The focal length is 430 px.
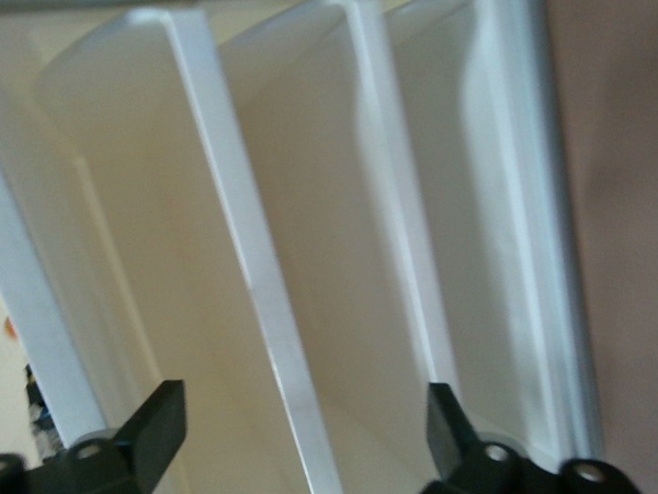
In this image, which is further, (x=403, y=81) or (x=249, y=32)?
(x=403, y=81)

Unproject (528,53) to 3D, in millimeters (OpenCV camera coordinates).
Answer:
(92, -89, 193)

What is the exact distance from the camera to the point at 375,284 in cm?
22.4

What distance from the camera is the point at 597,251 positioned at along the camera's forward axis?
200 millimetres

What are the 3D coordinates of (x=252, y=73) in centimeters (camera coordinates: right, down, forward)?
(-3.9, -9.0, 21.9)

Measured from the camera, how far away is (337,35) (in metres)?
0.18

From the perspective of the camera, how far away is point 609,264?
7.76 inches

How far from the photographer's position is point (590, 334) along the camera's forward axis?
217mm

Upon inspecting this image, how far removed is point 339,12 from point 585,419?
0.779ft

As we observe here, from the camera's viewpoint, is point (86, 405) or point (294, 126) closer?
point (86, 405)

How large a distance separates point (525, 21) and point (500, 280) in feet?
0.42

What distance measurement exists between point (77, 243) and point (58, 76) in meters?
0.07

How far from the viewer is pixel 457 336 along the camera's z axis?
0.28m

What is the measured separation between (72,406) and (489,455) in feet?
0.38

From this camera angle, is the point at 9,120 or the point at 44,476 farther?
the point at 9,120

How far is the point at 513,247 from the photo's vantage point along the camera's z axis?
8.64 inches

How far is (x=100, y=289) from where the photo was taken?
0.21m

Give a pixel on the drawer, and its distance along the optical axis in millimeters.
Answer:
(308,307), 307 millimeters
